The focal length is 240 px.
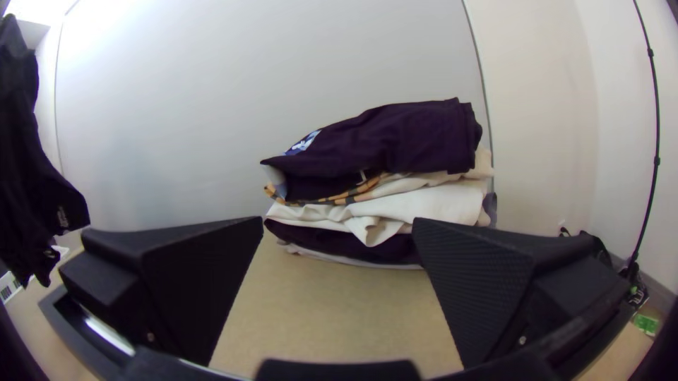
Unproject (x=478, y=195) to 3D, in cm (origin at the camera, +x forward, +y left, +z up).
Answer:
(24.5, -15.9, -3.8)

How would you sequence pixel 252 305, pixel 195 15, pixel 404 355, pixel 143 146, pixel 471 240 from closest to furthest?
pixel 471 240 → pixel 404 355 → pixel 252 305 → pixel 195 15 → pixel 143 146

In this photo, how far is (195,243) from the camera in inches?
2.30

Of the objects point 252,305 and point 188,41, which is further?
point 188,41

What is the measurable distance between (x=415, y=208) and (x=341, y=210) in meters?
0.103

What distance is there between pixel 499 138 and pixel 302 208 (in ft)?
2.274

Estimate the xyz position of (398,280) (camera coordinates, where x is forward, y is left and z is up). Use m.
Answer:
(0.279, -0.076, -0.153)

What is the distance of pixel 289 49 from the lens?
616 millimetres

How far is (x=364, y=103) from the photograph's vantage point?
2.158 feet

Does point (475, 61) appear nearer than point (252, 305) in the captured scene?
No

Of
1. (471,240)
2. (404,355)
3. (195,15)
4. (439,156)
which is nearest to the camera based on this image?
(471,240)

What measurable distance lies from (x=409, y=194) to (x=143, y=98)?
0.838m

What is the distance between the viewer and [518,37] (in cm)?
52.1

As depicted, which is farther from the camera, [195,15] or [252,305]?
[195,15]

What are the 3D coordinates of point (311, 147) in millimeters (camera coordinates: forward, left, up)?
(364, 42, 22)

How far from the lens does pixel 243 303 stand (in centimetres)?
27.1

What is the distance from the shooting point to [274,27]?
0.601 m

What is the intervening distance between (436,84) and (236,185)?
0.663 meters

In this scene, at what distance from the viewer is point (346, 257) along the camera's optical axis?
1.095ft

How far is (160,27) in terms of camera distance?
554mm

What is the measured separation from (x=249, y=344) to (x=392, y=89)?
66.3 cm

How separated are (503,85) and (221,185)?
3.075 ft

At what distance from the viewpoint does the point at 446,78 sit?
2.177ft
